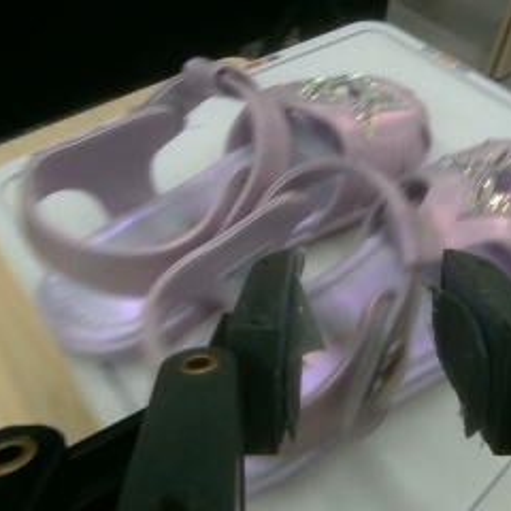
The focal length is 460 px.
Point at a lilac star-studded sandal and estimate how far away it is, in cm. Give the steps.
Position in the image: (352, 116)
Edge pixels: (41, 281), (361, 75)
Size in the image = √((361 − 41)² + (281 − 75)²) = 381 px
True size ≈ 14.7 cm
Distance = focal length × true size ÷ size in the image = 460 × 14.7 ÷ 381 = 17.7 cm
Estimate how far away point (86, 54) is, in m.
1.185
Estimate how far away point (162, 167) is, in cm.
21.9
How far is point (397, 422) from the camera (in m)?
0.155
